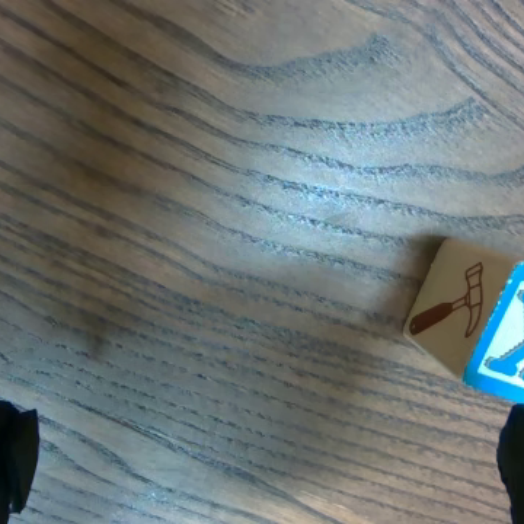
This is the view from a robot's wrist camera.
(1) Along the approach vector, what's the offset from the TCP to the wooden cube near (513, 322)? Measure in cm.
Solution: 1.8
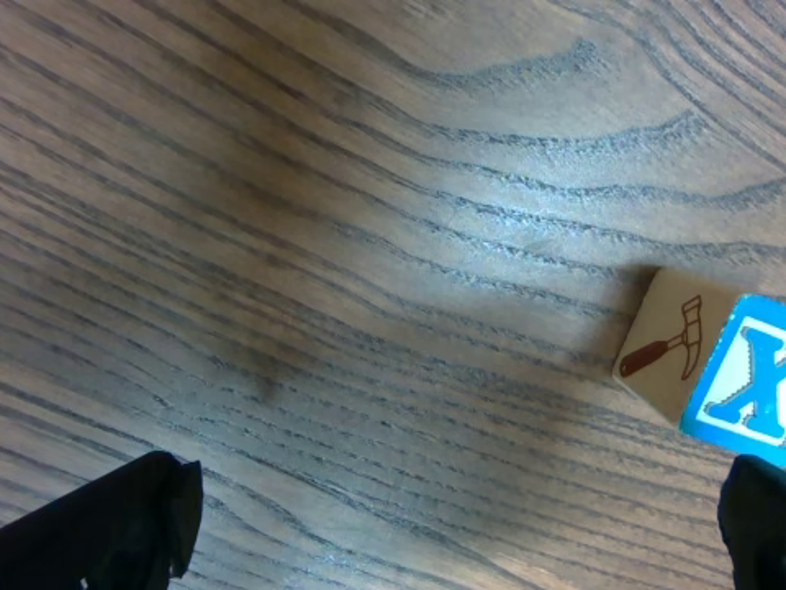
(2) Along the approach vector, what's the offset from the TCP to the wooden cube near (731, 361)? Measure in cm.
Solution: 1.8
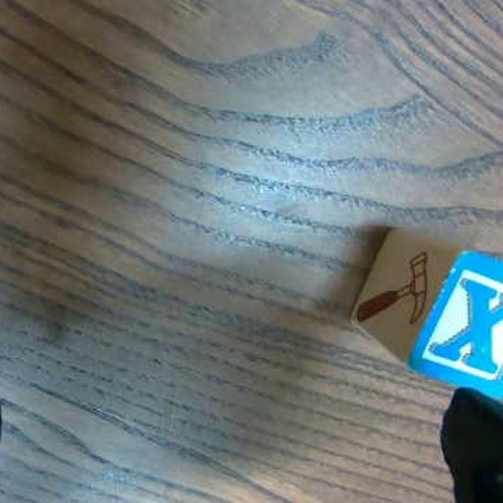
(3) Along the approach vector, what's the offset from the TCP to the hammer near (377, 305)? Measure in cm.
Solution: 3.4
